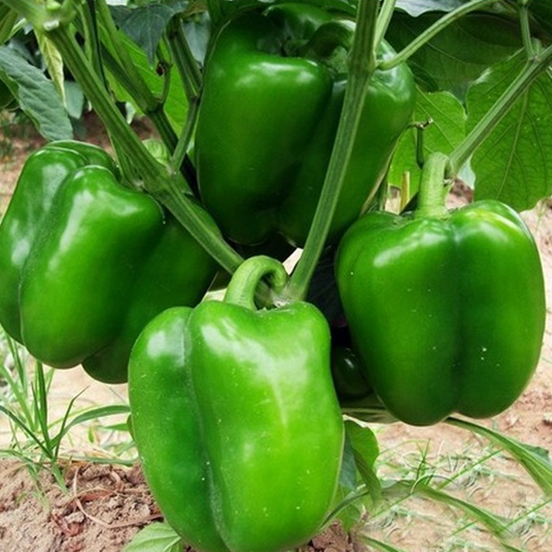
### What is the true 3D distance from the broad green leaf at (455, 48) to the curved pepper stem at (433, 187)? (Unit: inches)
4.2 in

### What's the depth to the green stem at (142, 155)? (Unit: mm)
621 mm

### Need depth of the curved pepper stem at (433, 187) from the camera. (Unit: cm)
64.4 cm

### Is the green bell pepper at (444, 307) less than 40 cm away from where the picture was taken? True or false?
false

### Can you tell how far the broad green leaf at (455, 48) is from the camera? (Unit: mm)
721 mm

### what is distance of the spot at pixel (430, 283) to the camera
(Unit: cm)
61.8 cm

